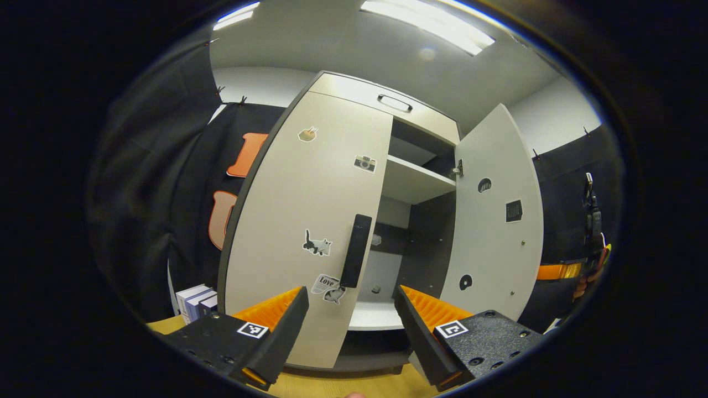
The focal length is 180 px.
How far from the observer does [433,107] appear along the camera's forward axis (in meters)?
0.506

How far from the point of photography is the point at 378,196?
1.152 feet

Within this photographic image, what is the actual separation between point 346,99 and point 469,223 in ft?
1.574

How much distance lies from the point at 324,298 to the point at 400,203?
0.528 m

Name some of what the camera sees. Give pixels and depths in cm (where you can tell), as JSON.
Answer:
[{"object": "inner shelf", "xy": [412, 179], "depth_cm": 46.5}, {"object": "yellow floor", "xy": [343, 384]}, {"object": "cat", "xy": [317, 244], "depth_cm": 29.9}]

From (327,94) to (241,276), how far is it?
1.710ft

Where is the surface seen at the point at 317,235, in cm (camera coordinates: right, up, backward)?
(-6.1, -6.7, -30.3)

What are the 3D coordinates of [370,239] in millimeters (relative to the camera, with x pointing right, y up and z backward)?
(32, -76, -308)

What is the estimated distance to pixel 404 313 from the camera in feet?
0.348

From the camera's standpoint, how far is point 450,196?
472 mm

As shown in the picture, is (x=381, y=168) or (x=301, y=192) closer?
(x=301, y=192)

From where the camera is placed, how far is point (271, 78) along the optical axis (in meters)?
1.255

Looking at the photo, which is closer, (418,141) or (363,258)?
(363,258)

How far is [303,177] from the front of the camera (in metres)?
0.320

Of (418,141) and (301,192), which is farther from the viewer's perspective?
(418,141)

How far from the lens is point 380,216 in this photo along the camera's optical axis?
0.676 m

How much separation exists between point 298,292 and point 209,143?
3.337 feet

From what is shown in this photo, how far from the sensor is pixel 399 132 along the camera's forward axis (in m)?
0.490
